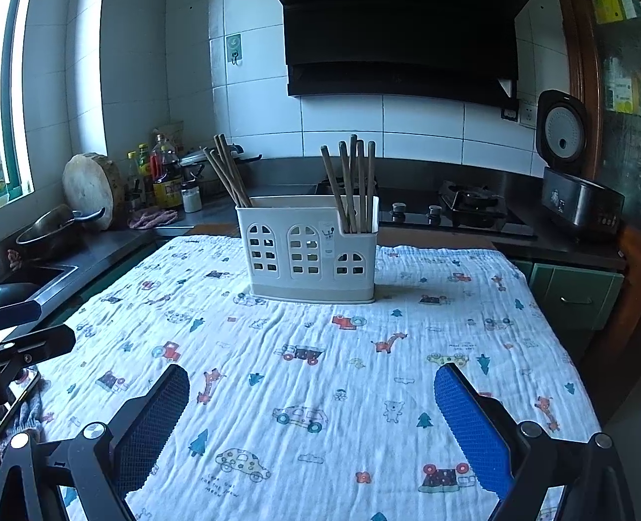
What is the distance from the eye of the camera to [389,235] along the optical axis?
2.296 feet

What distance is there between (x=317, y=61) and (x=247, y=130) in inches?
17.26

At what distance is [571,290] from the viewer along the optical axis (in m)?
0.66

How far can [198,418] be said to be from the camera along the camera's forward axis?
0.26m

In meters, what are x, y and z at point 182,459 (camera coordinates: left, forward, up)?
(0.123, 0.211, -0.177)

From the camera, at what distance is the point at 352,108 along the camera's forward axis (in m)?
1.11

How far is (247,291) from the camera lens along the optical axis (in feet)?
1.57

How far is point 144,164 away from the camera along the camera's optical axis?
3.305 feet

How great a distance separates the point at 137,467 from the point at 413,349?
325 millimetres

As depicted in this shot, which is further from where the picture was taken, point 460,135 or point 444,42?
point 460,135

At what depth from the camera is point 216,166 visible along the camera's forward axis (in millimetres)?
377

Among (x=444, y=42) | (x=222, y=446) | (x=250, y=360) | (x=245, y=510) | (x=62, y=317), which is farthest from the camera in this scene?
(x=444, y=42)

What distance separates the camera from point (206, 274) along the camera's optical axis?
53.8 centimetres

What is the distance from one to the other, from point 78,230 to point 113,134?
0.40 meters

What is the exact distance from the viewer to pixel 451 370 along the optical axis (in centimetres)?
9.9

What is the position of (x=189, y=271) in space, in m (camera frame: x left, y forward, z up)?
(0.254, 0.555, -0.018)

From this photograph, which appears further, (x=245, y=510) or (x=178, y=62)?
(x=178, y=62)

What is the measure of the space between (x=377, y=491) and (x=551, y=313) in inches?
32.08

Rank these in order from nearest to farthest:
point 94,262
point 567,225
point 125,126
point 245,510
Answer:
point 245,510
point 94,262
point 567,225
point 125,126

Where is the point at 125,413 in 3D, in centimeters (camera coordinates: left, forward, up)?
(5.7, 6.8, -4.4)

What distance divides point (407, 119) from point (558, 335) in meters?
0.95

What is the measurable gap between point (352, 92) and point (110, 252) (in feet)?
3.24

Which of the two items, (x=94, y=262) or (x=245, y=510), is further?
(x=94, y=262)
